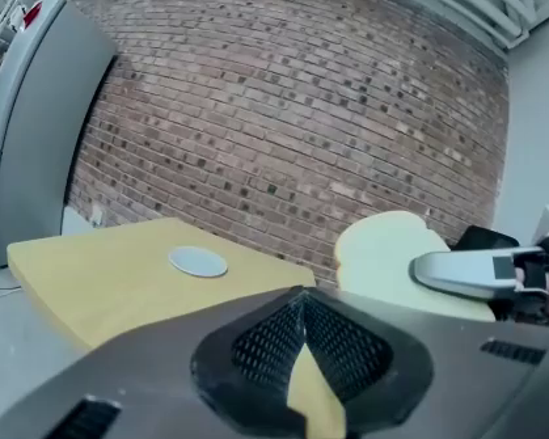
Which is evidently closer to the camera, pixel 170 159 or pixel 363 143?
pixel 363 143

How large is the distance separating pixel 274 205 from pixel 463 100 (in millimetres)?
1311

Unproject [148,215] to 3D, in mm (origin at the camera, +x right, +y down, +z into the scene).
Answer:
(-706, -5, 1048)

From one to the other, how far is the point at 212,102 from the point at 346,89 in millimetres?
703

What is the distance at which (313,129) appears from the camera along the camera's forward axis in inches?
34.38

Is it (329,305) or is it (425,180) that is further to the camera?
(425,180)

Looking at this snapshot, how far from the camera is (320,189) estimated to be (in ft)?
2.998

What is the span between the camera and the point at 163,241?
588 millimetres

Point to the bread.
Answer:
(385,249)

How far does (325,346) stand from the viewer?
0.094 metres

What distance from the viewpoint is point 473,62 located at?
2.174 ft

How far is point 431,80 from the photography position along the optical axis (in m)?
0.743

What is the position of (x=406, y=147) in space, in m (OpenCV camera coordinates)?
(0.676, -0.357, 0.828)

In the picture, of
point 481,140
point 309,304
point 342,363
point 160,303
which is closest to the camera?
point 342,363

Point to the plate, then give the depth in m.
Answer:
(198, 264), 0.530 m

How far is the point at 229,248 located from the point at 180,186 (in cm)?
49.9

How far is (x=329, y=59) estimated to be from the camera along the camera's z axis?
2.645ft

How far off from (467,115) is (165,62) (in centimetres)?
188.1

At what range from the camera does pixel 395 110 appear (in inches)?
31.71
